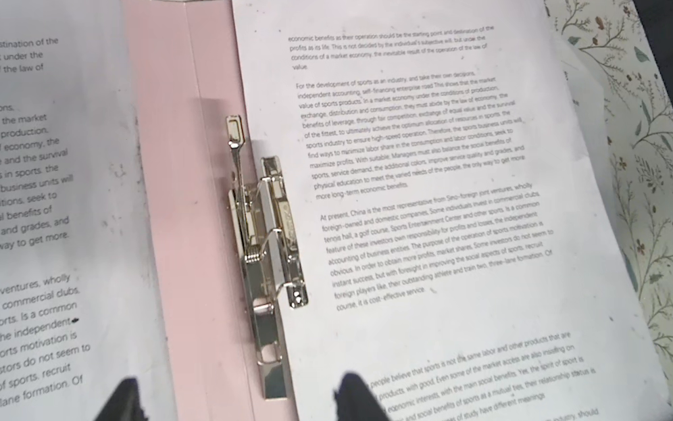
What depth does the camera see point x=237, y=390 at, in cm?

Approximately 22.3cm

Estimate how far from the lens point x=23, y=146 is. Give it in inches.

Approximately 6.9in

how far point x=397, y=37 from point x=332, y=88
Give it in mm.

Approximately 64mm

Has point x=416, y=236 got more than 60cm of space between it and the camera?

No

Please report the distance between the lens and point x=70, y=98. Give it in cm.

Approximately 18.2cm

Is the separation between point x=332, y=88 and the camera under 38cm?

Yes

